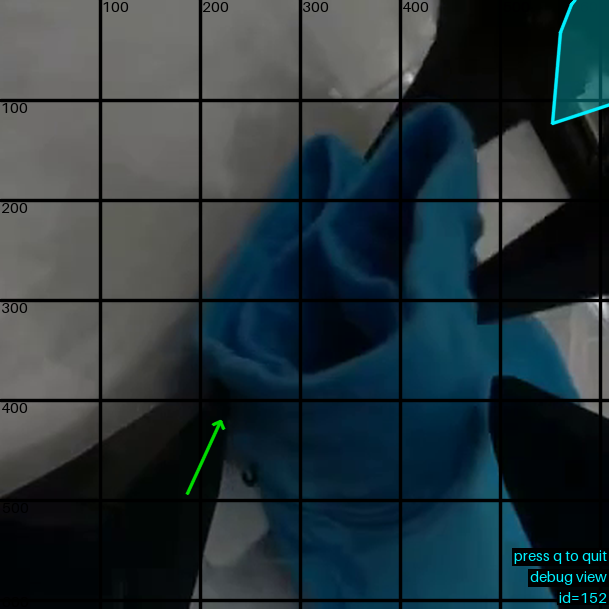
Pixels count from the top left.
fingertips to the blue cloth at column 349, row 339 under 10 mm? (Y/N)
N
